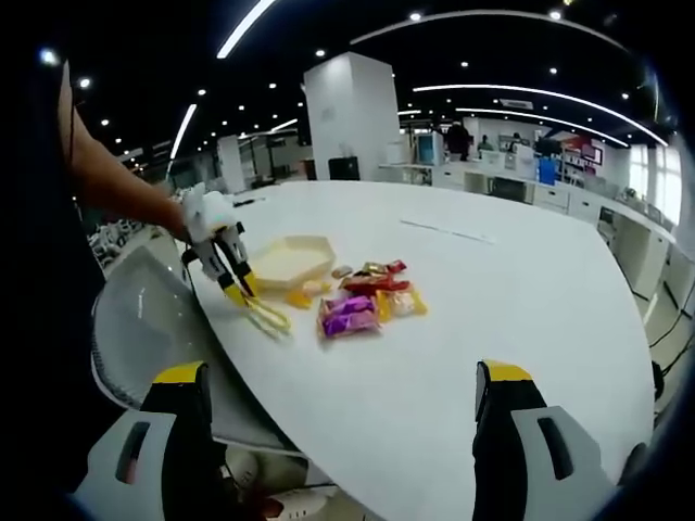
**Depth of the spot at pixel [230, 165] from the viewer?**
5.047 m

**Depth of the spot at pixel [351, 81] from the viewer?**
2.389 m

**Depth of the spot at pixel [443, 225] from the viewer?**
0.632 m

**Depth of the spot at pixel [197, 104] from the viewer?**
2.987 m

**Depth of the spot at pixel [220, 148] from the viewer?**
4.738 m

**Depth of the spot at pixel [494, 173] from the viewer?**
1.868 m

